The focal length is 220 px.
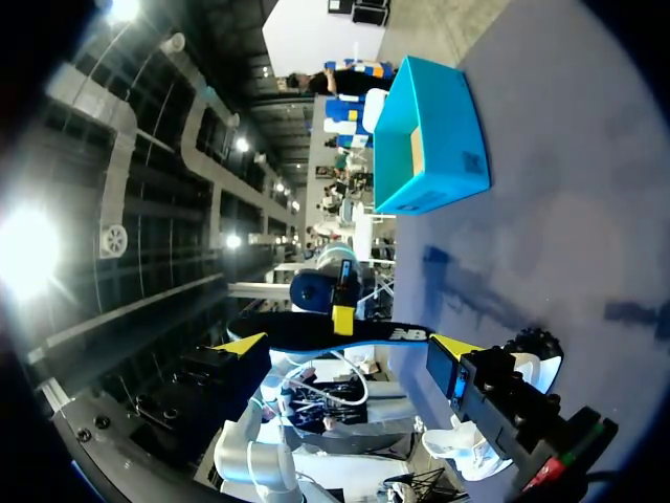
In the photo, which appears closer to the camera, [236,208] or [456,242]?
[456,242]

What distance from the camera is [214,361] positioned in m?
0.068

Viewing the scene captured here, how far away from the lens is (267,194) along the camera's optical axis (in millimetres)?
7348

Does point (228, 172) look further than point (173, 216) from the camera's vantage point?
Yes

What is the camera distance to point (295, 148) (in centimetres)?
699.1

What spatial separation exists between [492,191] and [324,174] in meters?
7.022

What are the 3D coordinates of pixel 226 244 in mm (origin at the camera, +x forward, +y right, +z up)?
(5939, -3720, 396)

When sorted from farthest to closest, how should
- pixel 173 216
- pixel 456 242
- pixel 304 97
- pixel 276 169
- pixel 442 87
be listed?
pixel 276 169 > pixel 304 97 > pixel 173 216 > pixel 456 242 > pixel 442 87

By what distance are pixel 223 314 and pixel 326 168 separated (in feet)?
18.439

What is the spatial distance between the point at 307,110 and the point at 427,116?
7.308 metres

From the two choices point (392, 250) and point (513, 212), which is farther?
point (392, 250)

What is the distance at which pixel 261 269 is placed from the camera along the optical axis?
23.073 ft

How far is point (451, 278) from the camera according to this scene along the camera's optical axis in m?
0.477

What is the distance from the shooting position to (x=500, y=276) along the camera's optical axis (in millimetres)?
310

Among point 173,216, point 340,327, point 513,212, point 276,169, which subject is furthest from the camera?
point 276,169

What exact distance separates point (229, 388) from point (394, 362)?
3.019 ft

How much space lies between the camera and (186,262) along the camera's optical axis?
174.36 inches

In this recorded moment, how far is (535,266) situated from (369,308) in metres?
3.055

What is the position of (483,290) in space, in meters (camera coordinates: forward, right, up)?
(0.358, 0.251, -0.062)

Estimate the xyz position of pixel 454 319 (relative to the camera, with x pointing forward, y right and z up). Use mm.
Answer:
(449, 240, -140)

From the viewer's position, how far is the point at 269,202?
290.81 inches

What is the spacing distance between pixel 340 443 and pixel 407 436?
0.840 m

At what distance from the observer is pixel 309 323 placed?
0.826 ft
